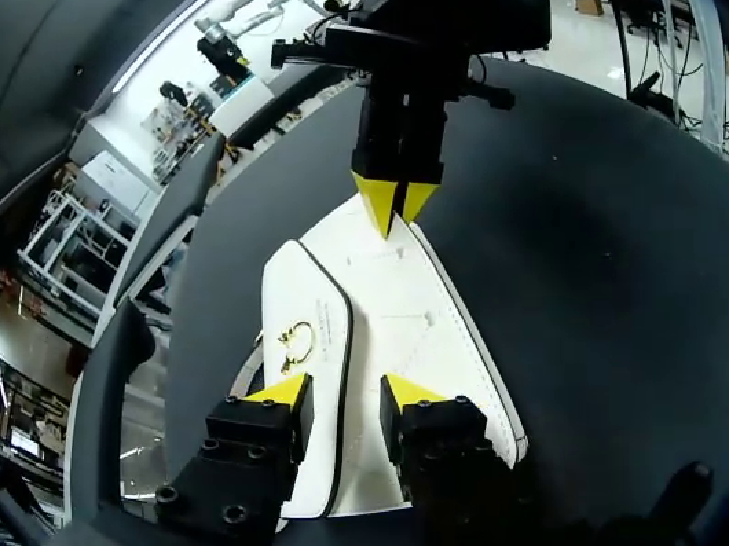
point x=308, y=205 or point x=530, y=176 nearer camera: point x=530, y=176
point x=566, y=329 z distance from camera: 14cm
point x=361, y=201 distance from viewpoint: 21cm
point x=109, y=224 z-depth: 313cm
